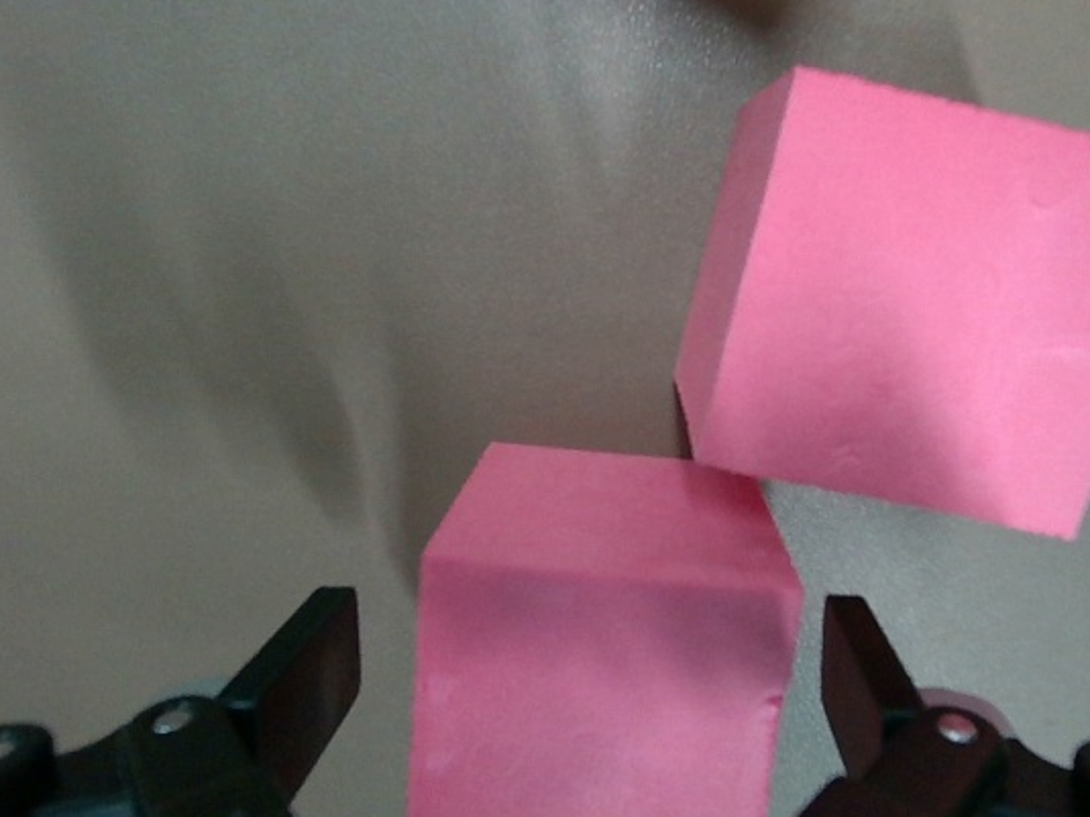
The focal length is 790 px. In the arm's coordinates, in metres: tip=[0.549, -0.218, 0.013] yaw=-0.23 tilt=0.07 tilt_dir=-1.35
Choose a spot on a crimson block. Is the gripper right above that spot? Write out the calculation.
Crimson block: pixel (595, 634)
Where the gripper would land: (592, 635)
Gap right in the image ≈ 0.003 m
Gap up in the image ≈ 0.022 m
Image right, in the arm's axes = (cos(yaw), sin(yaw)) = (cos(-0.23), sin(-0.23)) = (0.974, -0.228)
Image up, in the arm's axes = (-sin(yaw), cos(yaw)) = (0.228, 0.974)
Move = gap right × image right + gap up × image up = 0.003 × (0.974, -0.228) + 0.022 × (0.228, 0.974) = (0.008, 0.021) m
Target = tip + move = (0.549, -0.218) + (0.008, 0.021) = (0.557, -0.197) m
Distance to move = √(0.008² + 0.021²) = 0.022 m
Lined up (within 0.02 m)? 0.022 ≥ 0.02, so no
